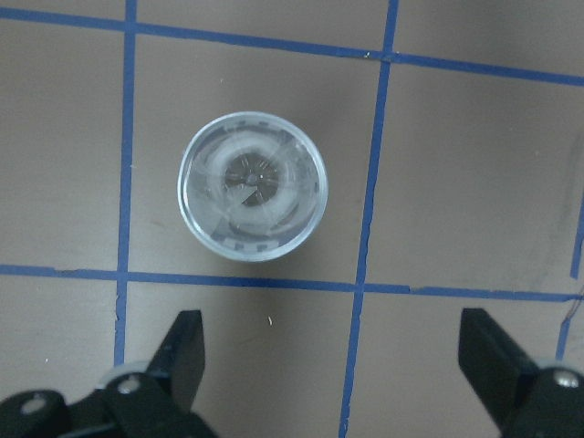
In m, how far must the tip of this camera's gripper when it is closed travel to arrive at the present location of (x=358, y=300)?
0.298

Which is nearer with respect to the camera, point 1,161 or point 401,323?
point 1,161

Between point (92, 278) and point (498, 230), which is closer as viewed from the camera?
point (92, 278)

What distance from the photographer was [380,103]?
1.393ft

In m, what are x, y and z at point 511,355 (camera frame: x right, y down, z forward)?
(0.056, 0.036, 0.112)

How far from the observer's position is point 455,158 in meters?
0.441

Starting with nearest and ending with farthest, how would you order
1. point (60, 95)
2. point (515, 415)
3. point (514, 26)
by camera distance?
point (515, 415)
point (60, 95)
point (514, 26)

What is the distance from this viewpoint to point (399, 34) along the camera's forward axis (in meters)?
0.418

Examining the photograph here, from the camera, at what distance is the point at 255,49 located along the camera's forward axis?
405mm

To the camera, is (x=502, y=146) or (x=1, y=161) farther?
(x=502, y=146)

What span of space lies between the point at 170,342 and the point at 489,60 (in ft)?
1.415

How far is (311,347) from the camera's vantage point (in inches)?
17.70

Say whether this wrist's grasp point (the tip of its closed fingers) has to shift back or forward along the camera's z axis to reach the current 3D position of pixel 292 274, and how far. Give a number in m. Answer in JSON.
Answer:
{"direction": "forward", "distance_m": 0.278}

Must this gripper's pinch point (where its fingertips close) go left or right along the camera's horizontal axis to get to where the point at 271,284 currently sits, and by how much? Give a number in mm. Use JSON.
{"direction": "left", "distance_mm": 40}

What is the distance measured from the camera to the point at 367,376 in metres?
0.461

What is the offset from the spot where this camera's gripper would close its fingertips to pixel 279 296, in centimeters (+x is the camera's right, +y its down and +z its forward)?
(-3.2, 4.2, 27.9)

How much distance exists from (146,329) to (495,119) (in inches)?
16.34

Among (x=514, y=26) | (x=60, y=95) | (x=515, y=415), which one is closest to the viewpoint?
(x=515, y=415)

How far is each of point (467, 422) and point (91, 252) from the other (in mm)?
444

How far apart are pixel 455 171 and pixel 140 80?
0.324m

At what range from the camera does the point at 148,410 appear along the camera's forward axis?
0.293ft

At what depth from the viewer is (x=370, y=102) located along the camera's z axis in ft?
1.390

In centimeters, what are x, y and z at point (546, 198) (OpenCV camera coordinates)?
(26.5, -2.0, 45.8)

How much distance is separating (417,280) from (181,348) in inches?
14.56

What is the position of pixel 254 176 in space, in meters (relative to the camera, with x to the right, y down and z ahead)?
(-0.045, -0.040, 0.420)

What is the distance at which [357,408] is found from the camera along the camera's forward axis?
46.5cm

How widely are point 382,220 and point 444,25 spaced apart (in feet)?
0.666
